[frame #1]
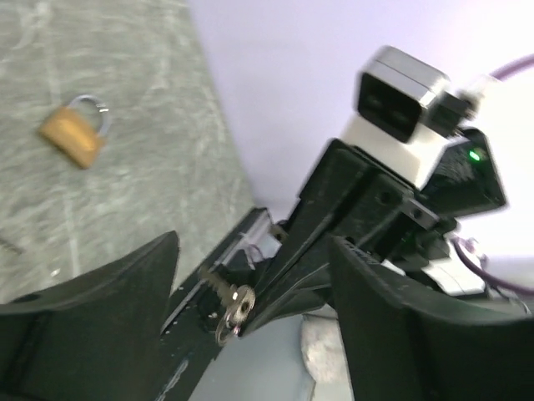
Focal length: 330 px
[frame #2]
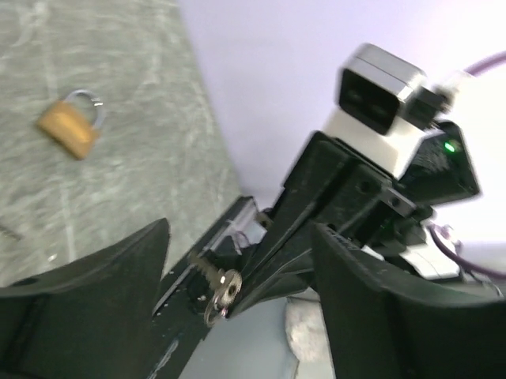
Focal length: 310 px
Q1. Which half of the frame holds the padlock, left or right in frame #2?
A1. Left.

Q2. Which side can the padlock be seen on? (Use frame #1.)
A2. Left.

